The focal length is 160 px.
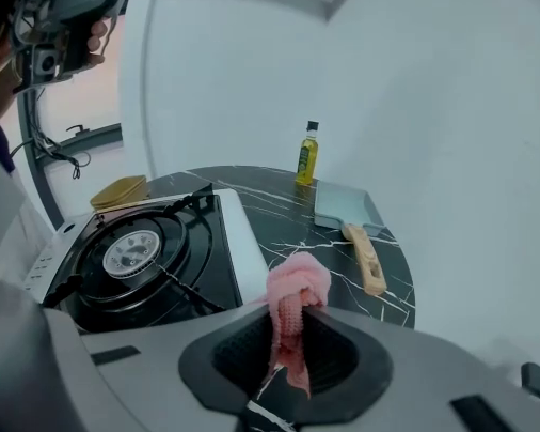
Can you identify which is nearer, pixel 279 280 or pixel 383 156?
pixel 279 280

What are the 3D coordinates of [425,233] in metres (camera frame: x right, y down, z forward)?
(0.548, 0.057, 0.418)

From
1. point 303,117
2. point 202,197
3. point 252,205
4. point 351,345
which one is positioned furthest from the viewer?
point 303,117

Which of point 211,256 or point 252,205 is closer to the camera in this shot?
point 211,256

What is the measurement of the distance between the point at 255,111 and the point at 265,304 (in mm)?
965

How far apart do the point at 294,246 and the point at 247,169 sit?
47.0 cm

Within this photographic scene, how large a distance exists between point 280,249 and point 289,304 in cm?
19.2

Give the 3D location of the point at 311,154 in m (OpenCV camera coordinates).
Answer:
(0.130, -0.202, 0.498)

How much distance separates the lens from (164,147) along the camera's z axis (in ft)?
2.464

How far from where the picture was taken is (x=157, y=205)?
9.02 inches

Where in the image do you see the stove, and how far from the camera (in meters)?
[227,245], 0.167 meters

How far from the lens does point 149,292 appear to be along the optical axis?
0.111m

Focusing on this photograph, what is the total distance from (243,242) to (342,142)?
0.812m

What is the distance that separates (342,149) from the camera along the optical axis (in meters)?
0.754

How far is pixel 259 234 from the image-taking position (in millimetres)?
316

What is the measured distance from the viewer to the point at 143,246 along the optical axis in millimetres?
167

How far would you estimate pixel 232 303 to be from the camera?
111 millimetres

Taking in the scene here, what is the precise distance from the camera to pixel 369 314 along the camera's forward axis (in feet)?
0.574
